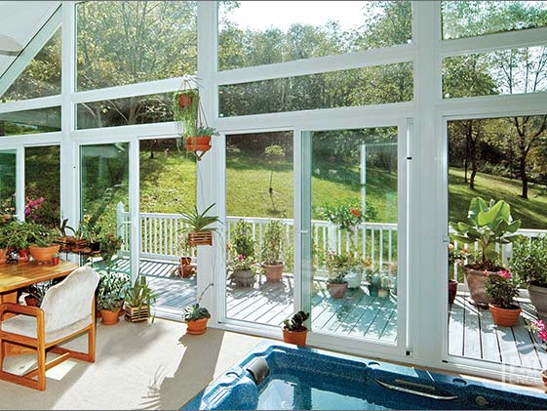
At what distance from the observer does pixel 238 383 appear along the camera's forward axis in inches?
110

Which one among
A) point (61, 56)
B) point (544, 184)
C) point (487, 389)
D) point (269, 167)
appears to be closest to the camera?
point (487, 389)

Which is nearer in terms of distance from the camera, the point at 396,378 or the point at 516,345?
the point at 396,378

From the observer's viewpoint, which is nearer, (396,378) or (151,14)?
(396,378)

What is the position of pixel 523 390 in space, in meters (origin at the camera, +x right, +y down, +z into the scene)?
(1.51, 1.12, 2.90)

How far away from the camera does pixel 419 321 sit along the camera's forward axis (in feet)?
12.2

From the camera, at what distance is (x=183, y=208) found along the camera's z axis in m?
5.43

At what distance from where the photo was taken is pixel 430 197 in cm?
364

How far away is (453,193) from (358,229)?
31.7 inches

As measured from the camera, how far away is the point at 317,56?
4.03 meters

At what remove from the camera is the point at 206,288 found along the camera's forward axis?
4509 mm

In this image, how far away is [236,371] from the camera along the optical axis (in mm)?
2986

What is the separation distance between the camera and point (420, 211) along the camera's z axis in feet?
12.0

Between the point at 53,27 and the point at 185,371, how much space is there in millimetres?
4357

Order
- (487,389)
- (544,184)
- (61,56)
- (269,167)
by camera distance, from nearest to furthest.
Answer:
(487,389), (544,184), (269,167), (61,56)

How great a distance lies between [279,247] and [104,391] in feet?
6.93

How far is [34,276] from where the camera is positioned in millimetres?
3487

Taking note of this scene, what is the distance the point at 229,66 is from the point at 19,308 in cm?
280

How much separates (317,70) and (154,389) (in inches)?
113

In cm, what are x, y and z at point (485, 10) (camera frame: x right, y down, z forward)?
(158, -146, 355)

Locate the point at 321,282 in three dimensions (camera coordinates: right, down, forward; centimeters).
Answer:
(42, 69, 413)

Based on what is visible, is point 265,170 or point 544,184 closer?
point 544,184

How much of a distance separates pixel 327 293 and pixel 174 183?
87.4 inches
